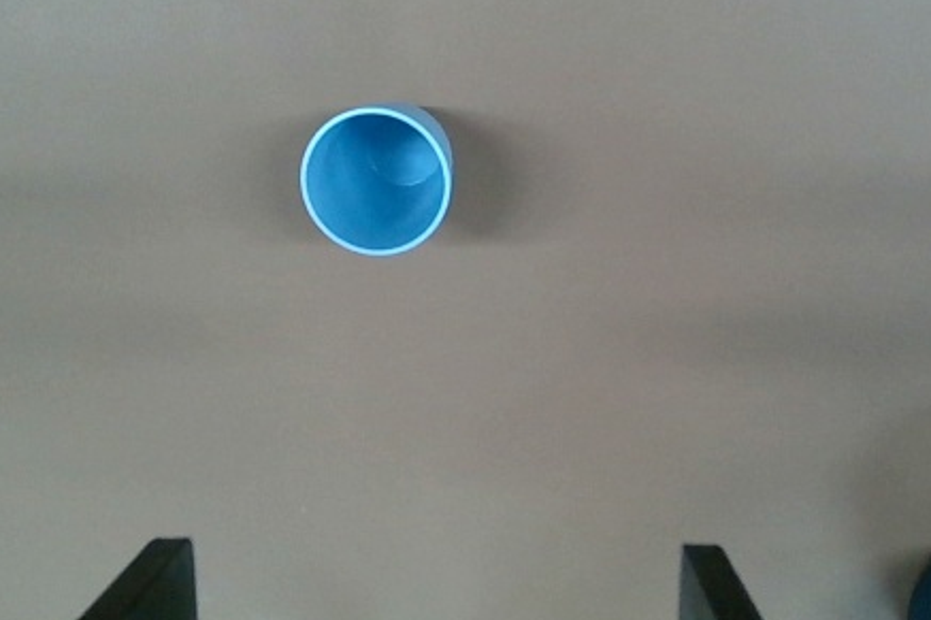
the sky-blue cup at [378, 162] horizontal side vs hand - left
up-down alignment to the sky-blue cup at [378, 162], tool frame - up 3 inches
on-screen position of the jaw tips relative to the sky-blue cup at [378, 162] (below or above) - below
